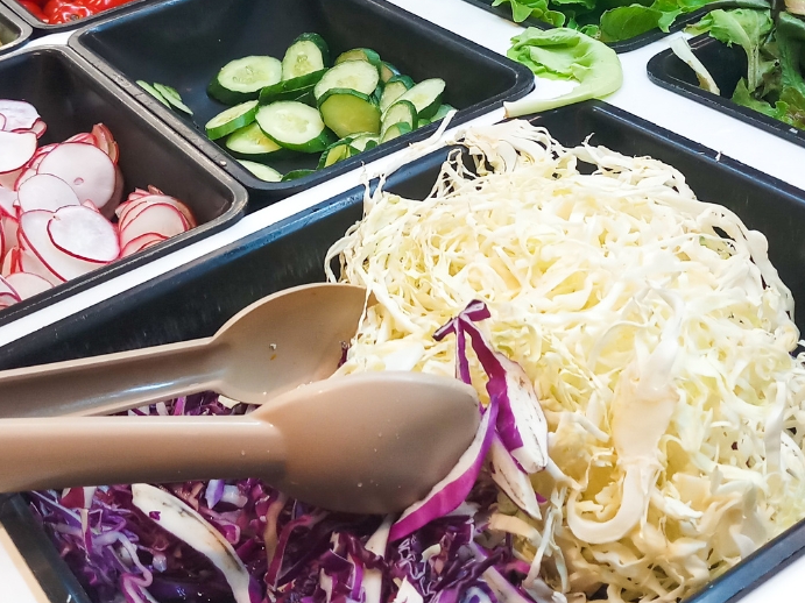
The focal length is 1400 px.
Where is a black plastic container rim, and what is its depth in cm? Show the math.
Pixel: (347, 164)
Endpoints: (70, 43), (531, 85)
Size in pixels = sqrt((531 - 70)^2 + (85 - 43)^2) = 463 px
Real size: about 19.0 cm
Distance = focal length * real size / size in pixels = 1400 * 19.0 / 463 = 57.5 cm
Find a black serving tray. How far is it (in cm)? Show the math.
Pixel: (269, 29)
Endpoints: (71, 41), (529, 75)
Size in pixels = sqrt((529 - 71)^2 + (75 - 41)^2) = 459 px
Real size: about 22.7 cm
Distance = focal length * real size / size in pixels = 1400 * 22.7 / 459 = 69.2 cm
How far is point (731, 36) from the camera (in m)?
0.578
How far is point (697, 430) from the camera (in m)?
0.415
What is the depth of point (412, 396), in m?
0.398
